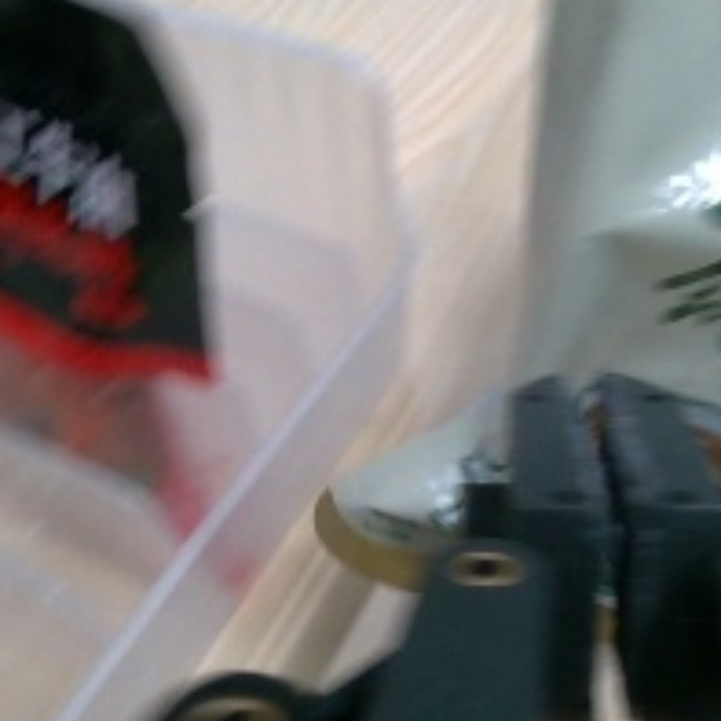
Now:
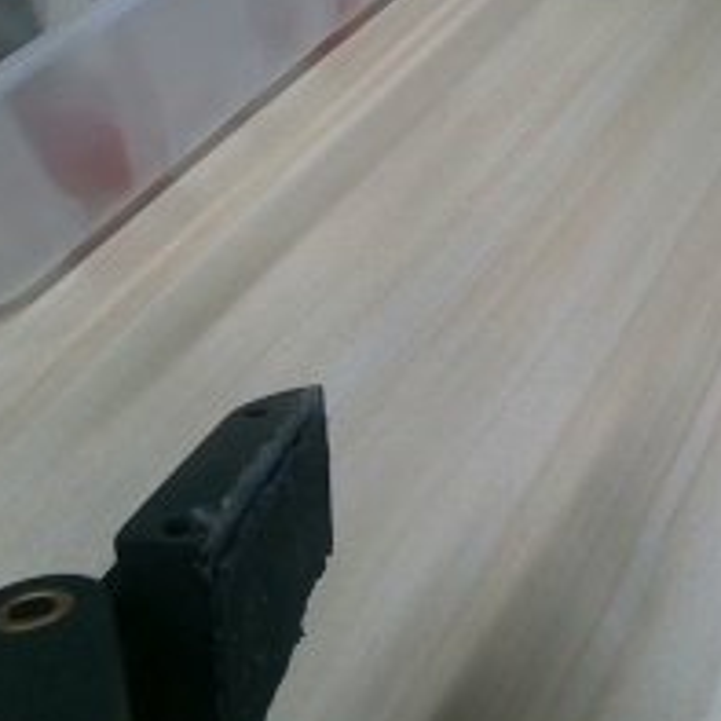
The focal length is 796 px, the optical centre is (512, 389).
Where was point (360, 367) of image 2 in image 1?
out of view
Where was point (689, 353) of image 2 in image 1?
out of view
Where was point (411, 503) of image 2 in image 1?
out of view
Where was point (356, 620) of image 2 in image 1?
out of view
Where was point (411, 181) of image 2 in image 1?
out of view
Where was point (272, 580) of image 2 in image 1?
on the gripper
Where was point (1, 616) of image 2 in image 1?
on the gripper
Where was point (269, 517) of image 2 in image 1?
on the gripper
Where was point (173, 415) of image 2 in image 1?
out of view
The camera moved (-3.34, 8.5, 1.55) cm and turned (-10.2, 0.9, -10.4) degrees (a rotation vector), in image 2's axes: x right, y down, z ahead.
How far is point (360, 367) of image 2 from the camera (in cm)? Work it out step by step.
Same point in image 1: out of view, so can't triangulate
Depth by eye ~ 15.5 cm
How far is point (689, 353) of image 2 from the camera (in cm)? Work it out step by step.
Same point in image 1: out of view, so can't triangulate
Depth by eye ~ 16.9 cm
